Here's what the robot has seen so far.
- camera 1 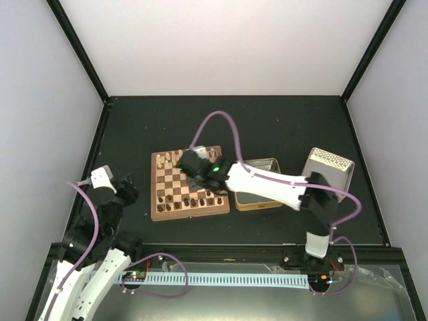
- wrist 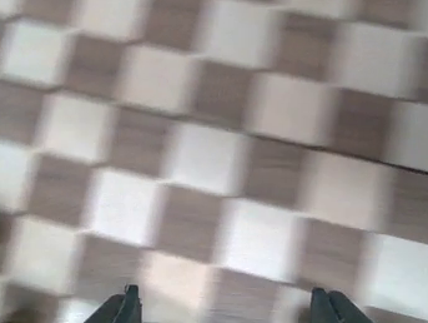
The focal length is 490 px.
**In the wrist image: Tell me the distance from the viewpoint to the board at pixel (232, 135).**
214 mm

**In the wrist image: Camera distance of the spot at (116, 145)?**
220 mm

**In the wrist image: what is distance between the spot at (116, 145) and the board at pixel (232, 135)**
52 mm

